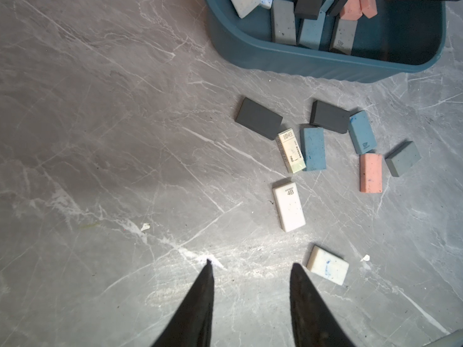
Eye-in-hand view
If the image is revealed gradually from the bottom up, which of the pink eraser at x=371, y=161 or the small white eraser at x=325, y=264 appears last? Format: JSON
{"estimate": "the pink eraser"}
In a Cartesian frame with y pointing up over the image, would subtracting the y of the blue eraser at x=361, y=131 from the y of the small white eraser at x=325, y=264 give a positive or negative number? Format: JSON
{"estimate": "negative"}
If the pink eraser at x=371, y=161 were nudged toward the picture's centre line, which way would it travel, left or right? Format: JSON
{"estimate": "left"}
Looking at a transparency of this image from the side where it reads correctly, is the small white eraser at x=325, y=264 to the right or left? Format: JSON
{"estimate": "right"}
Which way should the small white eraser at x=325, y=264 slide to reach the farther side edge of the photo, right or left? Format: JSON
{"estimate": "left"}
